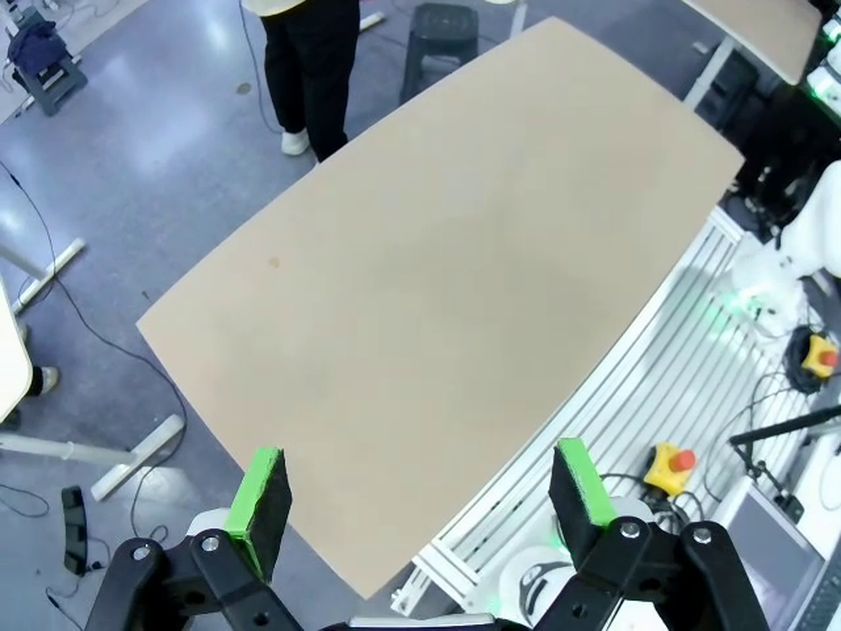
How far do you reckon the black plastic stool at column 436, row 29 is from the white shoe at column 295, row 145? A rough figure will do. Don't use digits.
seventy-five centimetres

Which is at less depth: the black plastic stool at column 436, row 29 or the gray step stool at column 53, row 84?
the black plastic stool

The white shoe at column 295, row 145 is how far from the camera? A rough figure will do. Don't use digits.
one hundred eighty-four centimetres

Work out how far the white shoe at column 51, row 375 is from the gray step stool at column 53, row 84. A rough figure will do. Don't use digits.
two hundred five centimetres

